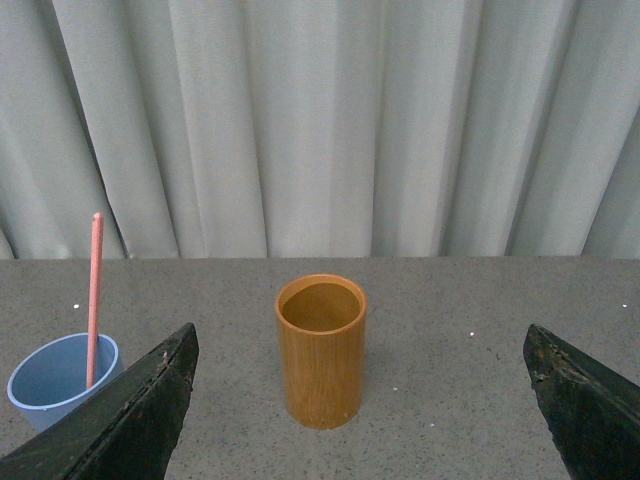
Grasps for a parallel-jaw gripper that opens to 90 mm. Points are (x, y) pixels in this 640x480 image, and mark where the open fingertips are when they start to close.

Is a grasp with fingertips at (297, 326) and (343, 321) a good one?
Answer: No

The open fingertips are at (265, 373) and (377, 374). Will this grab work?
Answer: No

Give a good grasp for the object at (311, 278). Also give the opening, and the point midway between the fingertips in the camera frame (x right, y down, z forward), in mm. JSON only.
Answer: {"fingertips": [[271, 324], [370, 324]], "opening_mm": 90, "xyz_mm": [0, 73, 365]}

